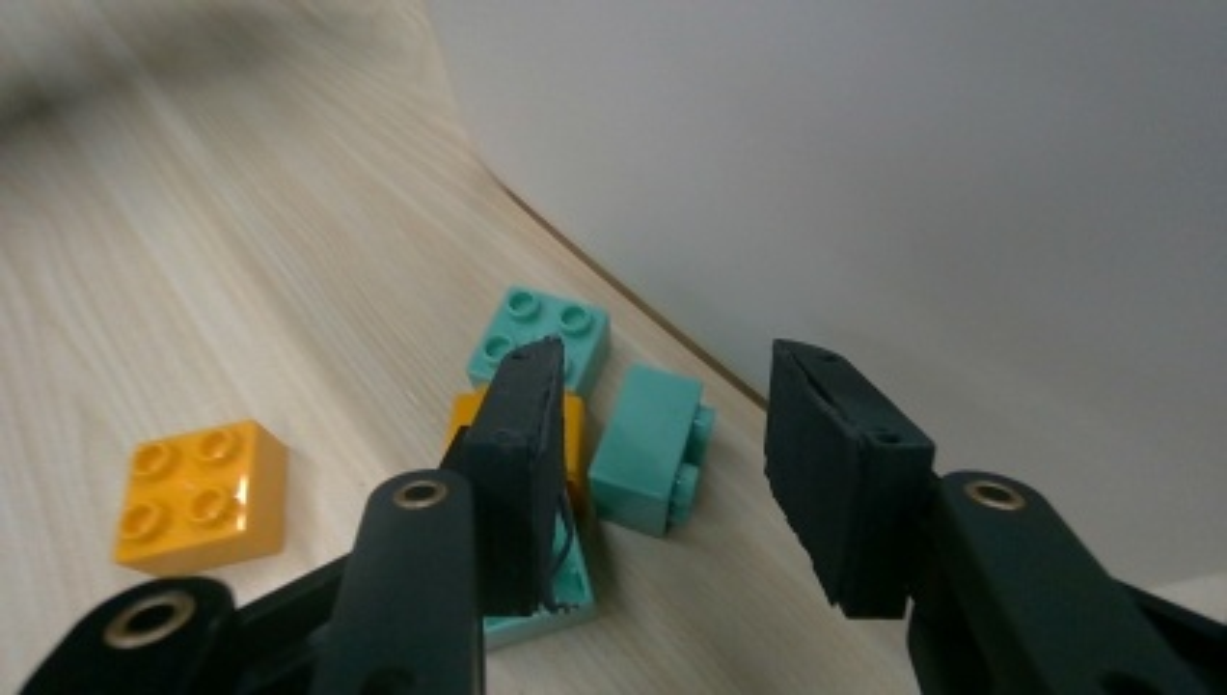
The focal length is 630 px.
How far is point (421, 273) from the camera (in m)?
0.215
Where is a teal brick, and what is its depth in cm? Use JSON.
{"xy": [649, 456], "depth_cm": 14.3}
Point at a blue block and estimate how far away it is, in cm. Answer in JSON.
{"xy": [580, 606], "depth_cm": 14.3}
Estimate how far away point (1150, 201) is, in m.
0.071
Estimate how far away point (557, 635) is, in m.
0.153
